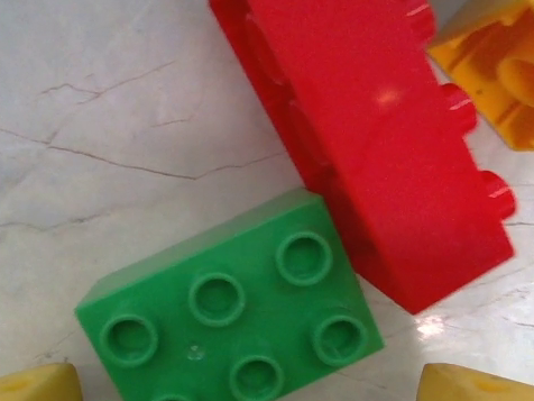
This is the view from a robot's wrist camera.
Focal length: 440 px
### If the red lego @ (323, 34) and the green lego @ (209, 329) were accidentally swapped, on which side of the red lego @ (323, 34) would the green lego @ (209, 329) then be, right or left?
right

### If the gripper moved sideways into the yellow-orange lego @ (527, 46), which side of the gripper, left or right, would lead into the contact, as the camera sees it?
right

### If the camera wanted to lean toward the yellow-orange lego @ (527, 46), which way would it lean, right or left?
right

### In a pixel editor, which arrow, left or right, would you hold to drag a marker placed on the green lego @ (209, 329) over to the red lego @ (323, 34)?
right

